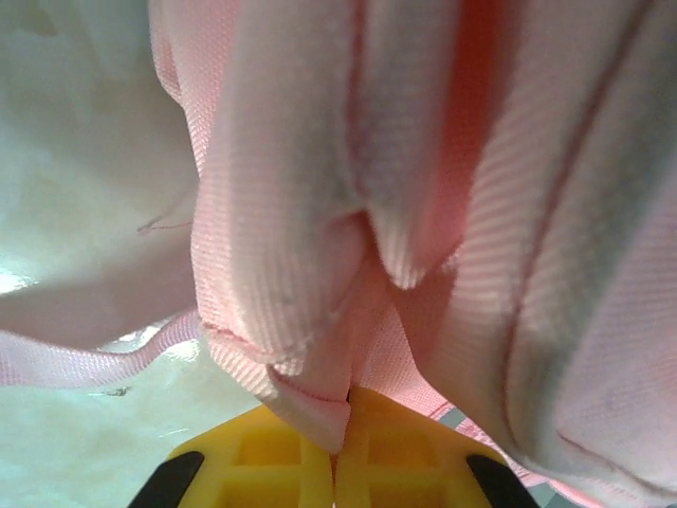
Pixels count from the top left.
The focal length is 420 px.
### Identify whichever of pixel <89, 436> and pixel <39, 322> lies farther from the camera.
Pixel <89, 436>

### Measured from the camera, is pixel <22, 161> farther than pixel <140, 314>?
No

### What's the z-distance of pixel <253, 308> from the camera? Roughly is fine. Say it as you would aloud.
Six centimetres

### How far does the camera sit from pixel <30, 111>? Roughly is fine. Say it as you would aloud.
Nine centimetres

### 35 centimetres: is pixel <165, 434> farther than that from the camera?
No

